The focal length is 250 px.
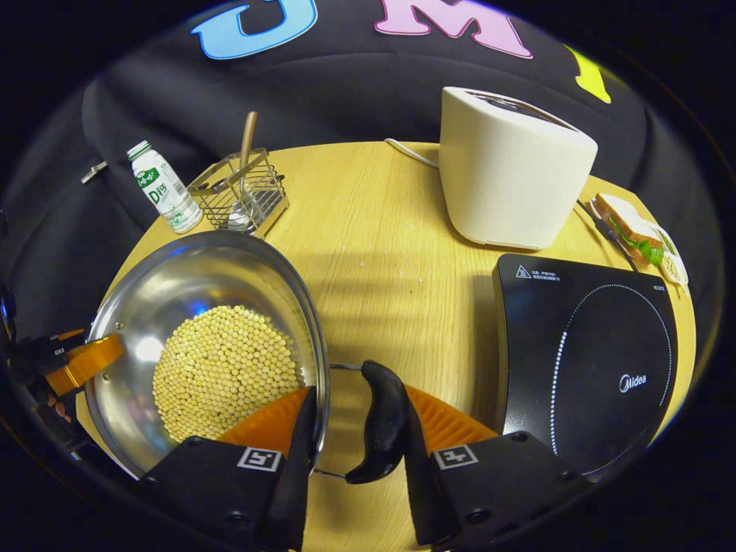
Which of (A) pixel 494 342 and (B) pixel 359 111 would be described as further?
(B) pixel 359 111

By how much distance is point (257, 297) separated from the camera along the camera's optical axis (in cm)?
19.4

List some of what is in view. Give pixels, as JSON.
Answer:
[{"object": "induction cooktop", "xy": [590, 361]}]

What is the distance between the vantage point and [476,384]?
16.8 centimetres

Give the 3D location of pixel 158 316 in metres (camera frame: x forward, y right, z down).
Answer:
(0.183, -0.214, 0.046)

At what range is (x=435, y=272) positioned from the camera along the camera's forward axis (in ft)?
0.794

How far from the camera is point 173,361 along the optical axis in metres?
0.171

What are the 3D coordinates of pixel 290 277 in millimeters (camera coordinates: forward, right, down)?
(150, -48, 1)

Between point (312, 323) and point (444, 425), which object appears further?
point (312, 323)

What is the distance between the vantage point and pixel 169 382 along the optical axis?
0.158 m

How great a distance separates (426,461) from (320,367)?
76 millimetres

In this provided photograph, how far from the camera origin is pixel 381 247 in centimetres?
27.1

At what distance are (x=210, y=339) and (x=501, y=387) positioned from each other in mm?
242

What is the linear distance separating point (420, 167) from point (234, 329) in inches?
14.92

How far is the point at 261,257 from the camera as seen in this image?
0.564 feet

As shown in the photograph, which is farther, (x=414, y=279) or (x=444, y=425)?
(x=414, y=279)

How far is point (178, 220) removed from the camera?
0.296 m

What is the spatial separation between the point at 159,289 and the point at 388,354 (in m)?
0.232
